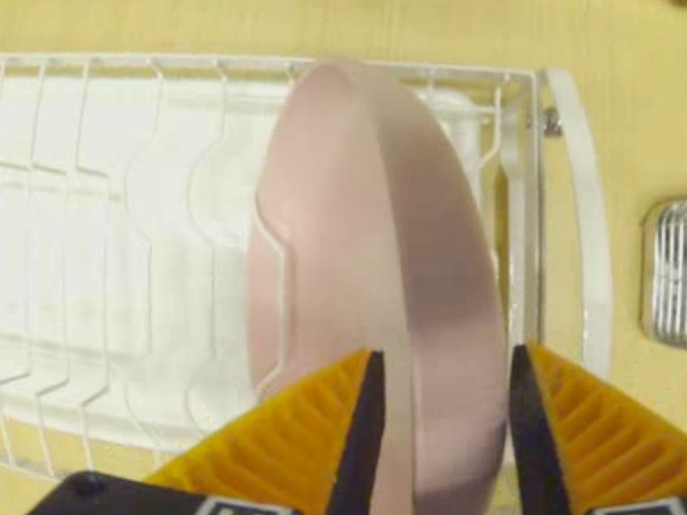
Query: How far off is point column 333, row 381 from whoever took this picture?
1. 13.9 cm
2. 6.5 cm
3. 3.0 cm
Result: 1
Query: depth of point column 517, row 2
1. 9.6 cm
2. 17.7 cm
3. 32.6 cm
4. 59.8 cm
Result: 3
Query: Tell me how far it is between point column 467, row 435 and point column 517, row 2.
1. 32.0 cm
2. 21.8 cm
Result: 1
